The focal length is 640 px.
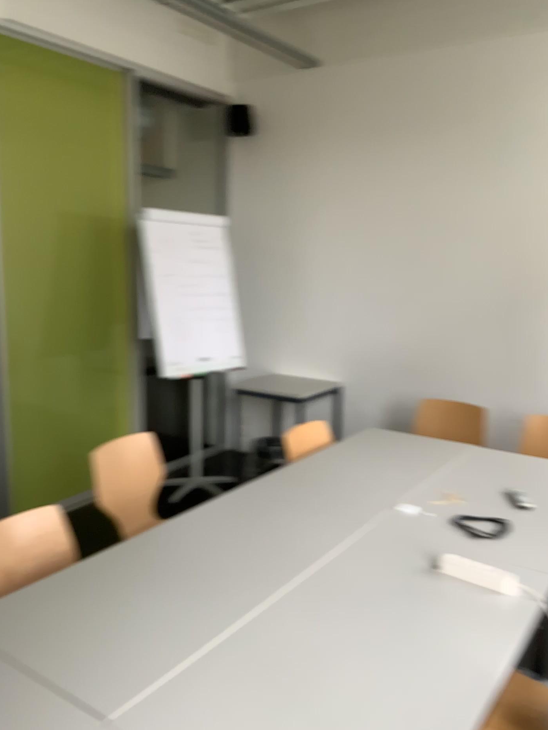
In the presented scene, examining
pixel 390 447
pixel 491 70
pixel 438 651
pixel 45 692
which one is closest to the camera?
pixel 45 692

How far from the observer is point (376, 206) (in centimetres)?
458

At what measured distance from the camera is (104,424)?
14.3ft

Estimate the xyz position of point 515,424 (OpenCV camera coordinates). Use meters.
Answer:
(1.58, 0.39, 4.18)

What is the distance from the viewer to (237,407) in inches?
181

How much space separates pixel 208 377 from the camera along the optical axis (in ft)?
13.9

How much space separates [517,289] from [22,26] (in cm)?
331

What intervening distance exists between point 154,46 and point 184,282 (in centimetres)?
162

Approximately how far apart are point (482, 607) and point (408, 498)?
79 centimetres

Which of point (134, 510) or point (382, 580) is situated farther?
point (134, 510)

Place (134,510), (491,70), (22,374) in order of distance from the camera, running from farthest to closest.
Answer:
1. (491,70)
2. (22,374)
3. (134,510)

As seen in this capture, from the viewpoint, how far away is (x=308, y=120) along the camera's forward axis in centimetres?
481

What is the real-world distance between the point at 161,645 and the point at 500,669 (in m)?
0.78

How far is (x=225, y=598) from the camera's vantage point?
1706mm

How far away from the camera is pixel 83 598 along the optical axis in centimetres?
170

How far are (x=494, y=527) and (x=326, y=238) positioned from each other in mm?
3072

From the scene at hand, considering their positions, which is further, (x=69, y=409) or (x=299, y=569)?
(x=69, y=409)

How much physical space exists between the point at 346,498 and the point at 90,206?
2653 mm

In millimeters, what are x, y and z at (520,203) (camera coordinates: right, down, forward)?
(1561, -1023, 4011)

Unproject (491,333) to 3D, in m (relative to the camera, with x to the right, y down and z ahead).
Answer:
(1.45, -0.21, 4.22)

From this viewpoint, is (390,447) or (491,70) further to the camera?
(491,70)

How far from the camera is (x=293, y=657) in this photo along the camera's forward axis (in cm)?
147

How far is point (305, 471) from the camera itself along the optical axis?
2747mm
